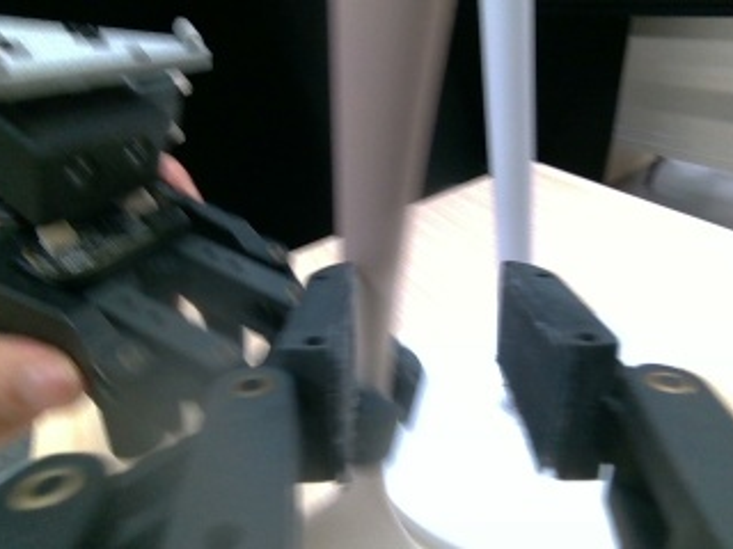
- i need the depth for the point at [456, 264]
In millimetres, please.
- 496 mm
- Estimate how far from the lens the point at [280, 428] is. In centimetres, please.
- 6.2 cm
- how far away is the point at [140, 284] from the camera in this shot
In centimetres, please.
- 16.3 cm
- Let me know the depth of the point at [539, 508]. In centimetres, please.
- 25.7 cm
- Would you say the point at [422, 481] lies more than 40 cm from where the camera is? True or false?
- false
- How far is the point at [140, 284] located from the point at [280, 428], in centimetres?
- 12.0 cm
